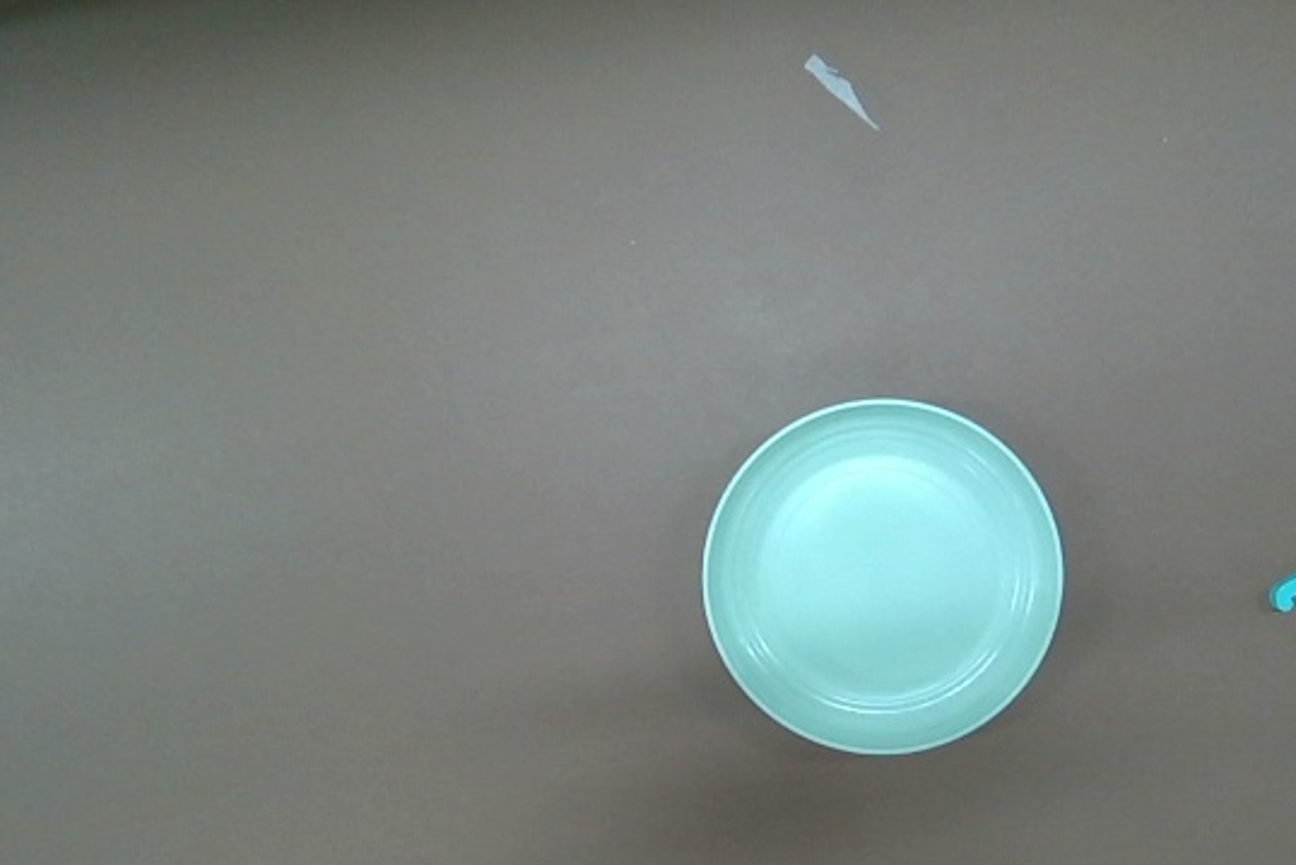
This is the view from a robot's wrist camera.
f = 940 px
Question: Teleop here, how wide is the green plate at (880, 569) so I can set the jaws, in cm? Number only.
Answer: 19.5

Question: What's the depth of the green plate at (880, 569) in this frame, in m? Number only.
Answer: 0.533

